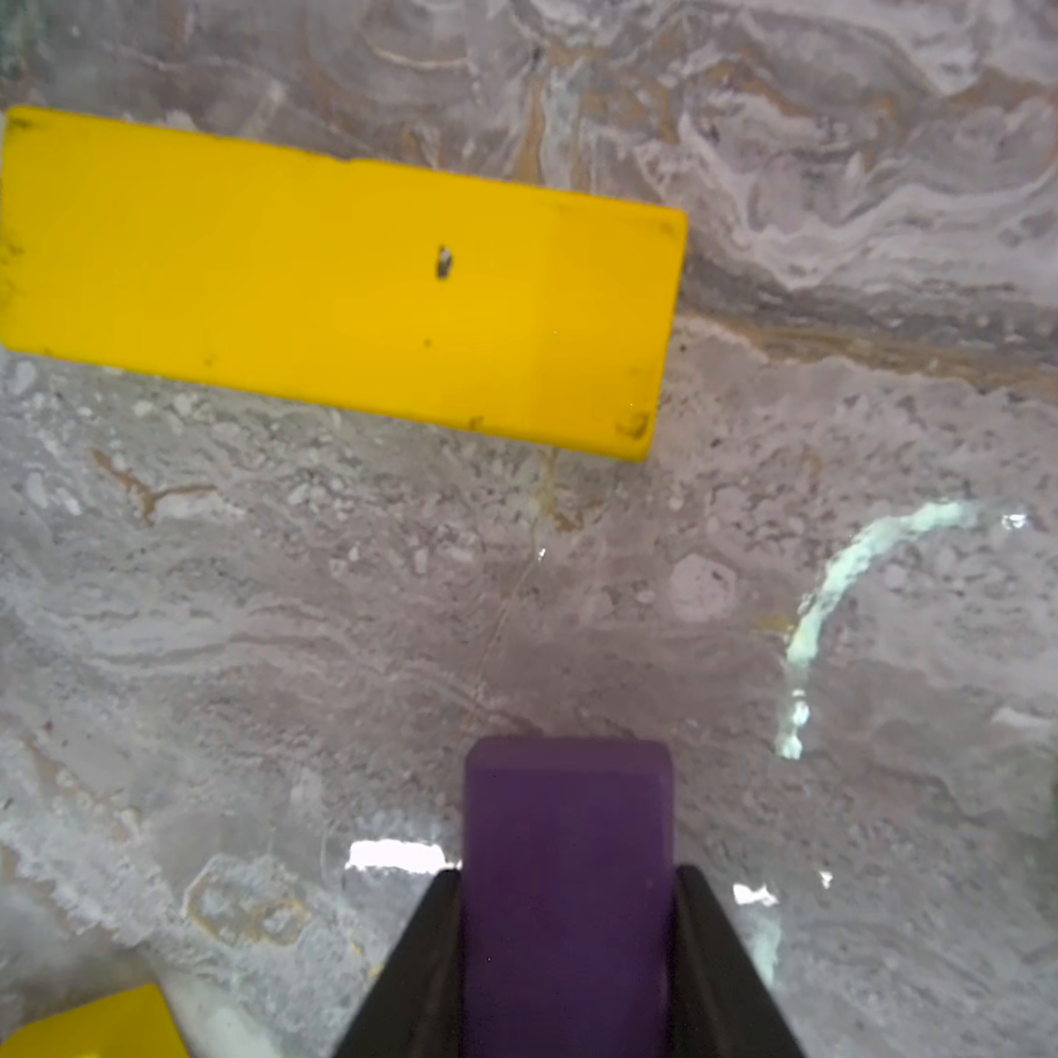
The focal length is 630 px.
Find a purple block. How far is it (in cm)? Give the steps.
Position in the image: (569, 802)
Edge pixels: (463, 928), (670, 928)
Span in pixels = 670 − 463 = 207 px
Physical span ≈ 2.7 cm
Distance from the camera = focal length × physical span / span in pixels = 630 × 2.7 / 207 = 8.2 cm
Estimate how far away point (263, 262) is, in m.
0.082
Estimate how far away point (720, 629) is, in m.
0.099
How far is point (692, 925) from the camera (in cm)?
8.1
